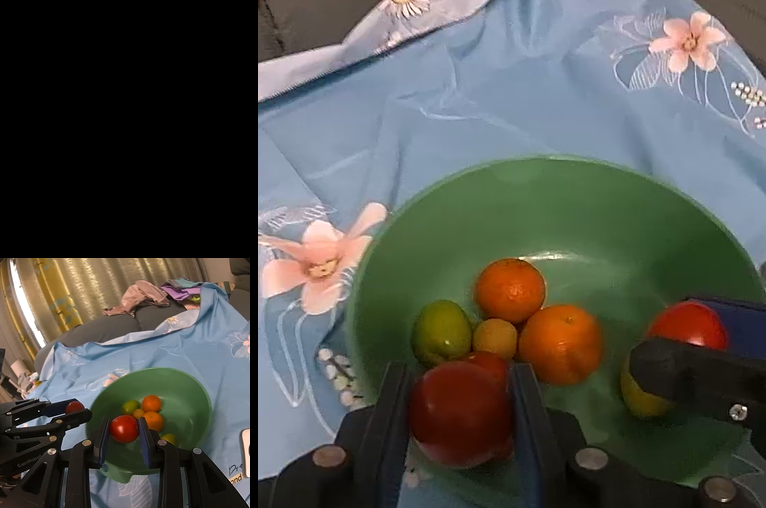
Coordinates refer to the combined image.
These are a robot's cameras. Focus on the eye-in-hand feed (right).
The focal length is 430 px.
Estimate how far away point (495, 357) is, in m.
0.222
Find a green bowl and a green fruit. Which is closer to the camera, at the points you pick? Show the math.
Green bowl: at (603, 203), depth ~ 26.1 cm
Green fruit: at (440, 333), depth ~ 23.3 cm
Compare the depths: 23.3 < 26.1
Closer to the camera: green fruit
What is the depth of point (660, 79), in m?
0.496
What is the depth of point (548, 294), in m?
0.272
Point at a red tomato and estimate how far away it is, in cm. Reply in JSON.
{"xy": [459, 424], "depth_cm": 9.8}
